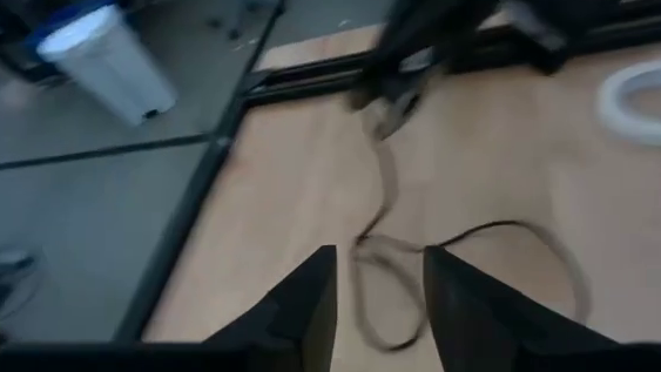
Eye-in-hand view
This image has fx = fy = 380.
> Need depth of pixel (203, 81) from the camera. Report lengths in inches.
99.2 in
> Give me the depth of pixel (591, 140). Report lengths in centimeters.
40.9 cm
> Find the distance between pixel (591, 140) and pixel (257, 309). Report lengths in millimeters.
461 mm
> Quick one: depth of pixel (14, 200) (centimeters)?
246.9 cm
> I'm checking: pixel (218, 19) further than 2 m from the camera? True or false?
true
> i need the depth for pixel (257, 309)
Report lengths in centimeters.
6.9 cm
